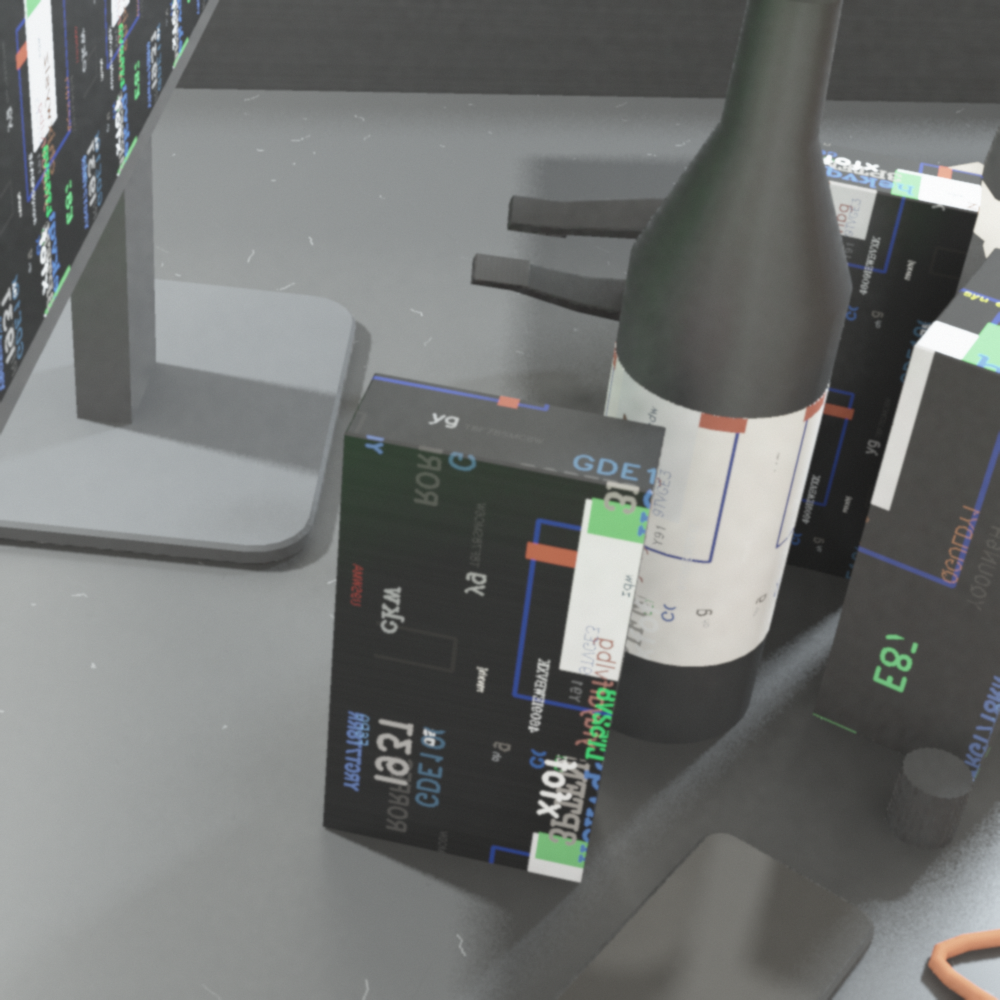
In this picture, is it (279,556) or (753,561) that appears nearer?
(753,561)

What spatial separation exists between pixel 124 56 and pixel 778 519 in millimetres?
298

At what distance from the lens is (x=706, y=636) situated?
63.1 cm

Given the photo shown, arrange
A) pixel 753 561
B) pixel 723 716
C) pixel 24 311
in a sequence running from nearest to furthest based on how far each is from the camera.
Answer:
1. pixel 24 311
2. pixel 753 561
3. pixel 723 716

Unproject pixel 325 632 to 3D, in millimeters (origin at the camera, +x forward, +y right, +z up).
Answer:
(695, -71, -54)

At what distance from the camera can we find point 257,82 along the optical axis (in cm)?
112.6

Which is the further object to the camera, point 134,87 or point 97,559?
point 97,559

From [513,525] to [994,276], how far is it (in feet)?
0.750

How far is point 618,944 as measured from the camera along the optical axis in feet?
1.868

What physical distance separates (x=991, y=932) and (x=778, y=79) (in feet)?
0.977

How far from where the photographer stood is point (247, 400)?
2.656 feet

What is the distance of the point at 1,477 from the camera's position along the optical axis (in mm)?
742

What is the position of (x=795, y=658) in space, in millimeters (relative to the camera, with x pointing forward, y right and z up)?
(711, 122, -66)

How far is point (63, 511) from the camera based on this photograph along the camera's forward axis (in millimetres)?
727

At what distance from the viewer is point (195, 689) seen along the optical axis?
661mm

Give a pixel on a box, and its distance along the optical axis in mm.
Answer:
(481, 619), 541 mm

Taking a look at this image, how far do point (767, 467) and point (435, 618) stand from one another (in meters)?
0.131

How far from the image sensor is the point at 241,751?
636 mm
